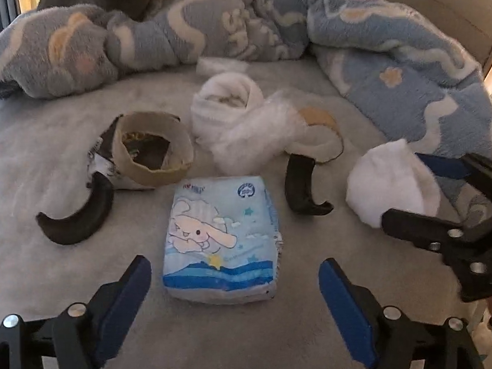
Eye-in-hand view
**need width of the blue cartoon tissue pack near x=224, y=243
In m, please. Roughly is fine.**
Close to 0.06 m.

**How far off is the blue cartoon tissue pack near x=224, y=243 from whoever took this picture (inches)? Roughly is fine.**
Maybe 5 in.

